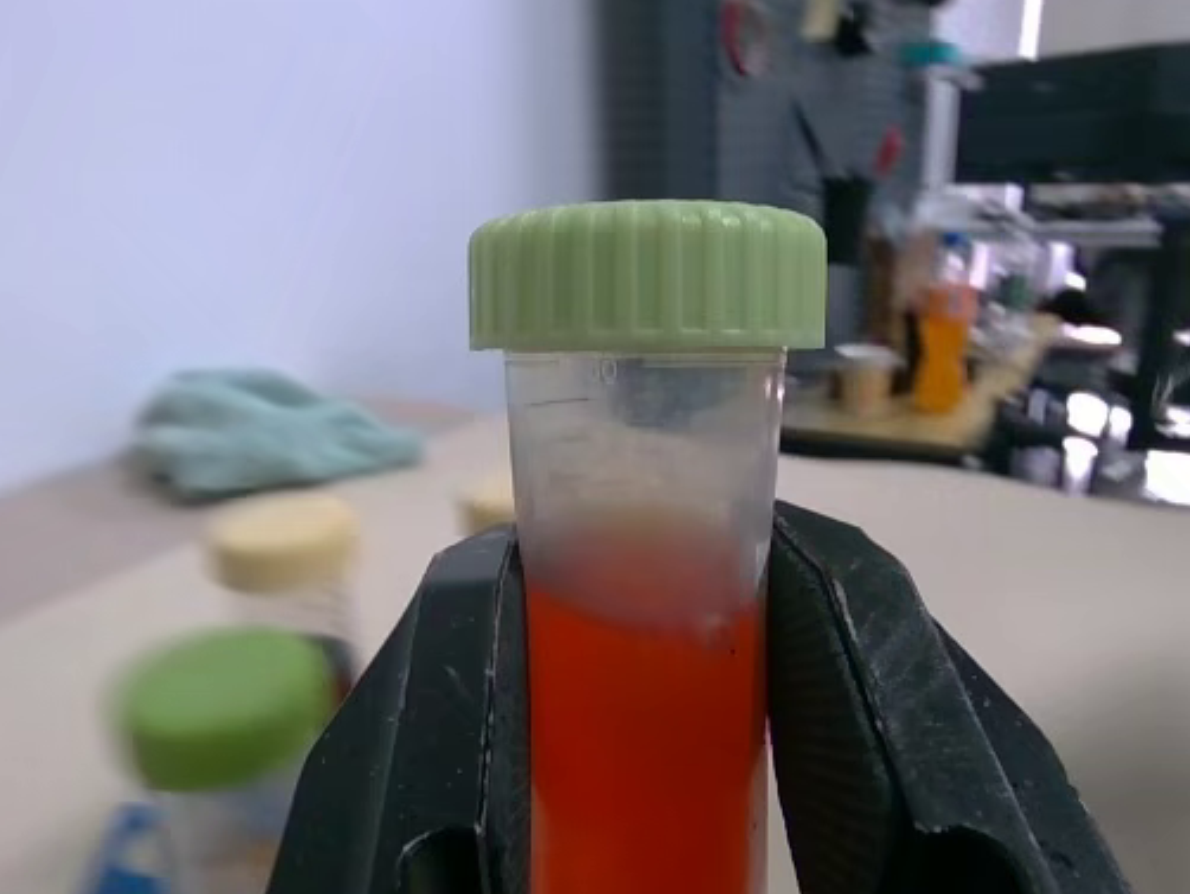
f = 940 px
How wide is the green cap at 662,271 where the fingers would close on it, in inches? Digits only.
0.4
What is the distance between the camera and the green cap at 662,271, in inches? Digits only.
2.8
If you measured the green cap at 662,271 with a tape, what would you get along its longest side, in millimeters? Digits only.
30
